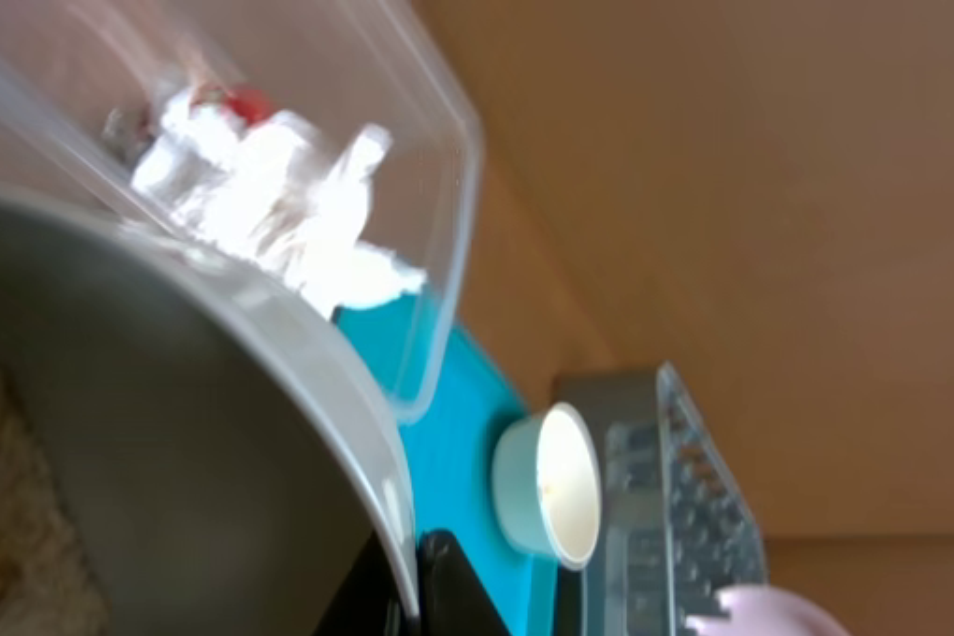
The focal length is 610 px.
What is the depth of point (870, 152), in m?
0.525
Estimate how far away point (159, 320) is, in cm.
11.0
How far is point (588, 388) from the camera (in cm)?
59.5
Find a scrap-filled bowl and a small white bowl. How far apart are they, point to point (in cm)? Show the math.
Scrap-filled bowl: pixel (210, 418), depth ~ 12.1 cm
Small white bowl: pixel (558, 479), depth ~ 51.8 cm
Difference across the image ~ 19.4 cm
Depth difference = 51.8 - 12.1 = 39.7 cm
Total distance = sqrt(difference across the image**2 + depth difference**2) = sqrt(19.4**2 + 39.7**2) = 44.2 cm
